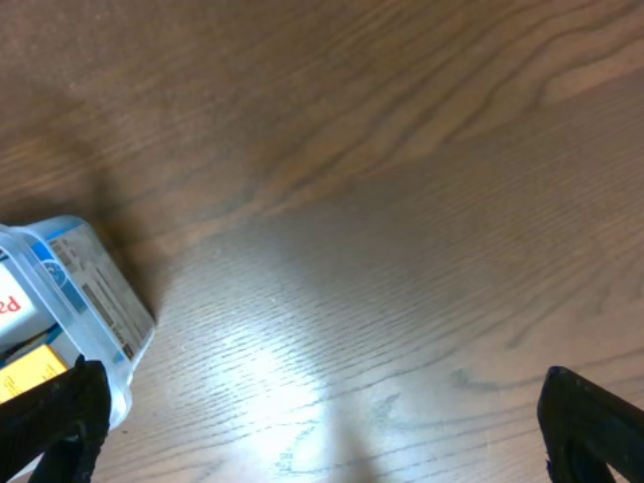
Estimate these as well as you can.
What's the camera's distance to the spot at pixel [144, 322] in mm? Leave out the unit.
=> 317
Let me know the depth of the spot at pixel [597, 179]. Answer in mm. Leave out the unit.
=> 332
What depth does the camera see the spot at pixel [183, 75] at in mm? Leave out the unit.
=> 297
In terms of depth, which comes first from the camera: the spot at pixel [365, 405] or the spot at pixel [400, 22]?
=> spot at pixel [400, 22]
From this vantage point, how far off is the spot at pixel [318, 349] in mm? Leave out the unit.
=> 353
